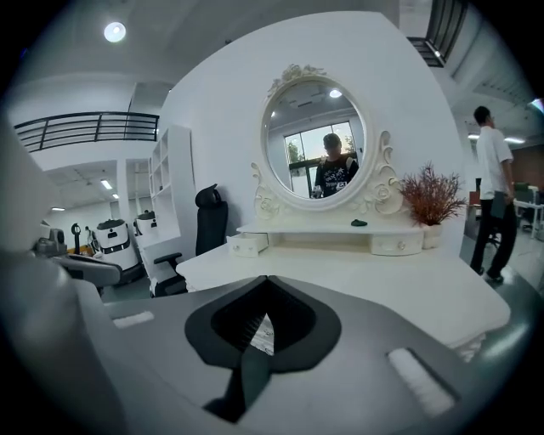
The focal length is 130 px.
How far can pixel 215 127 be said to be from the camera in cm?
89.4

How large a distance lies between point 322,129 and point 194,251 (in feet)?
4.654

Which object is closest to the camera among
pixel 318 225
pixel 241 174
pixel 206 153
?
pixel 318 225

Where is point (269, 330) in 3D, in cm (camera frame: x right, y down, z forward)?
(-0.5, 27.8, 24.5)

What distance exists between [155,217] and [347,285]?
7.799 feet

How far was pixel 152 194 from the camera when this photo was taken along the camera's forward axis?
4.788ft

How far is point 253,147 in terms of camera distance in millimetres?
614

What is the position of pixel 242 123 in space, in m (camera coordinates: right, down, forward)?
(-0.187, -0.599, 0.732)

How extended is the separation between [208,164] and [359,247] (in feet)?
3.979

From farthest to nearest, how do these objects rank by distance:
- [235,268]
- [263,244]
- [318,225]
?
[263,244], [318,225], [235,268]

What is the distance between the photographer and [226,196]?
0.955 metres

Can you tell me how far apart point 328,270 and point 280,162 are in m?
0.509

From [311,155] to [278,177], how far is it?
186 mm

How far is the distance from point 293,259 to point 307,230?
0.373ft

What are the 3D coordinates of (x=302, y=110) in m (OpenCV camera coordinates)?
(0.145, -0.489, 0.494)

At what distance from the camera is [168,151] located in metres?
0.985

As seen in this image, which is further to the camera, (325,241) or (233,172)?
(233,172)

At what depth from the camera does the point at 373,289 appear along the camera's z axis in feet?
0.700

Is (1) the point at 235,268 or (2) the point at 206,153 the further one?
(2) the point at 206,153

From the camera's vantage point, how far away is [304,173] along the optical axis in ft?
1.834

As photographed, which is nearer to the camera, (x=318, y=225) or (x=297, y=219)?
(x=318, y=225)

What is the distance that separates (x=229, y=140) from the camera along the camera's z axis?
82.8 centimetres

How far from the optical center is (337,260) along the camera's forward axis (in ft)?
1.204
